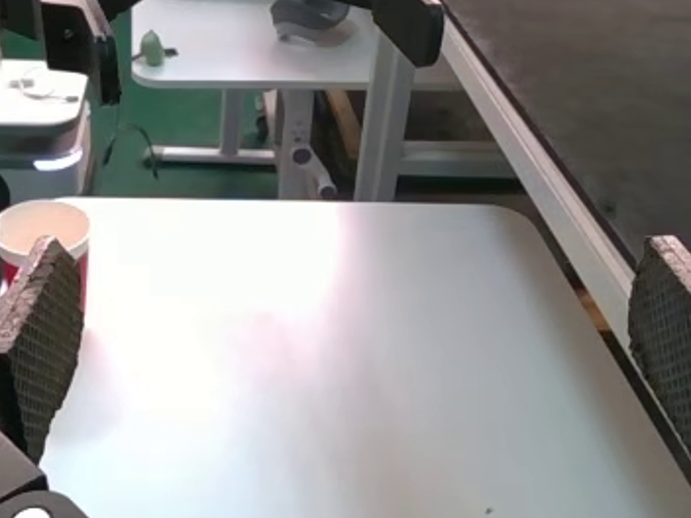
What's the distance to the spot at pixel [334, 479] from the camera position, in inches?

Approx. 26.1 in.

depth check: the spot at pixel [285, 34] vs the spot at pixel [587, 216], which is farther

The spot at pixel [285, 34].

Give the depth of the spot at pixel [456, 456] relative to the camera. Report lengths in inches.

Approx. 27.4 in.

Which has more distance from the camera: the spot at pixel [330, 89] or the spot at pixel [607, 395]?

The spot at pixel [330, 89].

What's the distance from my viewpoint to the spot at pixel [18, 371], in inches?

Approx. 4.5 in.

